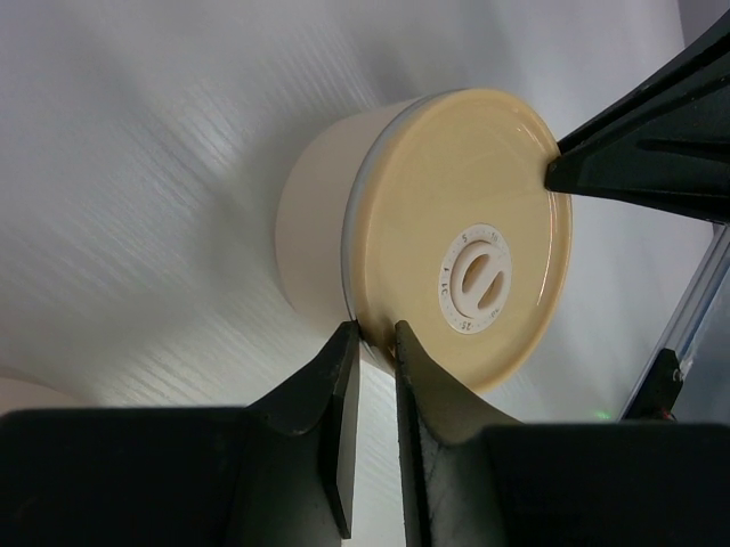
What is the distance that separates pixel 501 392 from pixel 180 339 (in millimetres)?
219

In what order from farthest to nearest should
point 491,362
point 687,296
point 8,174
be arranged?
1. point 687,296
2. point 491,362
3. point 8,174

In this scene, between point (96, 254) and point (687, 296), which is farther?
point (687, 296)

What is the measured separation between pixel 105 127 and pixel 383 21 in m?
0.128

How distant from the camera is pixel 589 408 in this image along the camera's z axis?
15.54 inches

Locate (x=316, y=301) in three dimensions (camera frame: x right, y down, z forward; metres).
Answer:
(-0.021, 0.010, 0.169)

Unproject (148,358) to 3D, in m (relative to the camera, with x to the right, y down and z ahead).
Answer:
(-0.083, 0.031, 0.165)

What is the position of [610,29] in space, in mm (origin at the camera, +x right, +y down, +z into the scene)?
(173, -176, 317)

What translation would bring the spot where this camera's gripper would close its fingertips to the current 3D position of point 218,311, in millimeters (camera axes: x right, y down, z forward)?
(-62, -4, 29)

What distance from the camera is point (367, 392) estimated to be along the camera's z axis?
233mm

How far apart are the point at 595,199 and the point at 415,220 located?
260 millimetres

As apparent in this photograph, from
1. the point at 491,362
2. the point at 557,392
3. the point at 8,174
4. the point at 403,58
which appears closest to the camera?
the point at 8,174

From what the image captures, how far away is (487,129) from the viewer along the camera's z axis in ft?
0.507

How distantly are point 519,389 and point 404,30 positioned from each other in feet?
0.803

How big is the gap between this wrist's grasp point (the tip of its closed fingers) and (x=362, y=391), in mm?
91

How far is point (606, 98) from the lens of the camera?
32.8cm

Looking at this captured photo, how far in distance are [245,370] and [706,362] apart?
0.633 m

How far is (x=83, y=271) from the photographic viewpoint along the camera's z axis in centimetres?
14.8

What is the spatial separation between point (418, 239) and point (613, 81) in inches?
11.15

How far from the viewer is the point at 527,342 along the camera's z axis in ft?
0.618

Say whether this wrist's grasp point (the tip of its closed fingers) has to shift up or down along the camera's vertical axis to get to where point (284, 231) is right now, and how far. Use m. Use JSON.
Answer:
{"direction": "up", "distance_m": 0.036}

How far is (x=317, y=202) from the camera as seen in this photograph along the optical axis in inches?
6.12

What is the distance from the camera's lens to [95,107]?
142 millimetres

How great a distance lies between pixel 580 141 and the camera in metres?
0.180

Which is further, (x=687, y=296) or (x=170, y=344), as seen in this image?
(x=687, y=296)

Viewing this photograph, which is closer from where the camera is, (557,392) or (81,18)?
(81,18)

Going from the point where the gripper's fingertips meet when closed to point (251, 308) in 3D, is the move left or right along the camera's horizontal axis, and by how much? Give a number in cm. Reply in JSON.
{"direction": "left", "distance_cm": 5.1}
